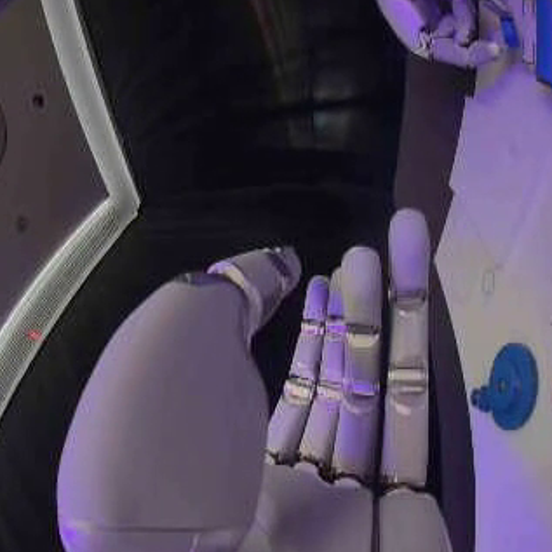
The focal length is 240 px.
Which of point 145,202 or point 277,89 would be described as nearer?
point 277,89

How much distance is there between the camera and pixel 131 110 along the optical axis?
3.657 ft

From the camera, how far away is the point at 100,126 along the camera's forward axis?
45.66 inches

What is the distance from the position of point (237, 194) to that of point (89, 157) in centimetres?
97.9

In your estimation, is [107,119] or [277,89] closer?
[277,89]

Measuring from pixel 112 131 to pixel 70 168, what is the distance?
0.36 m

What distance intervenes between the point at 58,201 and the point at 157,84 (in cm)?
75.0

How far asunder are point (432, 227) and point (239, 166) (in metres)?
0.88

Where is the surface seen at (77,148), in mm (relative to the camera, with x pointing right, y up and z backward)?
(-1147, 675, -1039)

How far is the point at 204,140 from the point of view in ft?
3.49

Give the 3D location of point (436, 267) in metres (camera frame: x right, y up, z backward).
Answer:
(0.288, 0.022, -0.376)

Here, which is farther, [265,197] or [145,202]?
[145,202]

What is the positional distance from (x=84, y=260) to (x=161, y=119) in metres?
0.77

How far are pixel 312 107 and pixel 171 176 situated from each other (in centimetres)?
87.8

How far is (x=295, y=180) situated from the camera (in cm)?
99.9

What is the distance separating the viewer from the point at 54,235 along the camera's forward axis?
0.93 meters

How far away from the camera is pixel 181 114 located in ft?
3.36

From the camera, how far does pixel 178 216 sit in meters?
1.18

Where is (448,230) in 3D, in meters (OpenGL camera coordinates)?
(0.274, 0.067, -0.324)

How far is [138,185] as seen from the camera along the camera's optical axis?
1.43 metres

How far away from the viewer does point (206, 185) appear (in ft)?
3.98
